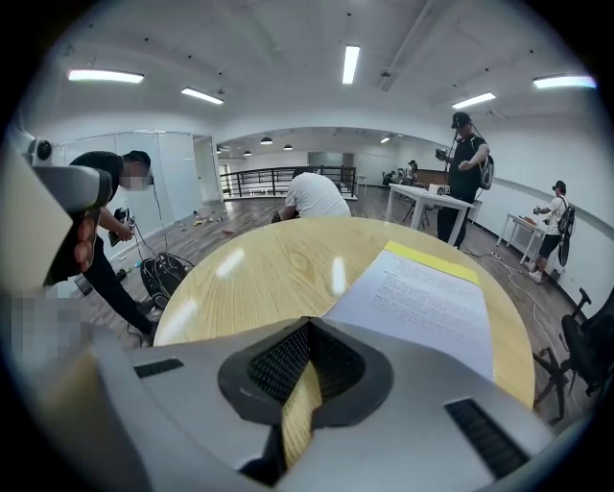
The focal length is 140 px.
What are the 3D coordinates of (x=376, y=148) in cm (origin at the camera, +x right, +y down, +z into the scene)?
(256.9, -380.5, 468.6)

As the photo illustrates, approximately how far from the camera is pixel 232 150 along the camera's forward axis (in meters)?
4.420

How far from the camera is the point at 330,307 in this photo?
182 mm

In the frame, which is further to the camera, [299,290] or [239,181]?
[239,181]

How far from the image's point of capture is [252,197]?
14.778 ft

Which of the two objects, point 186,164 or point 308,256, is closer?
point 308,256

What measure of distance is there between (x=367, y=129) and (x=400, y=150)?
2465 mm

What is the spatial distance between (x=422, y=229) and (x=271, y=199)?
13.158 feet

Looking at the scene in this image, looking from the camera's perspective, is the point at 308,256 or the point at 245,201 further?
the point at 245,201

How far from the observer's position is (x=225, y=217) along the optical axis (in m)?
2.829

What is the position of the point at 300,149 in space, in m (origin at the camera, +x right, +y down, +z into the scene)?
(-0.339, -3.474, 4.593)

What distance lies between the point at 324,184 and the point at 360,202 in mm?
3359

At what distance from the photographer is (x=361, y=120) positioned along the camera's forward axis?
122.39 inches

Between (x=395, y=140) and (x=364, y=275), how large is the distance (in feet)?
22.127

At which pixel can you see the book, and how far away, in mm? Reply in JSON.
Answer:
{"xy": [432, 299], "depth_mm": 174}

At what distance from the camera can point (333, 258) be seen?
276mm

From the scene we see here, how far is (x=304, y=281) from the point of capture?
229mm

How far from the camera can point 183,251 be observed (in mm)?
1665
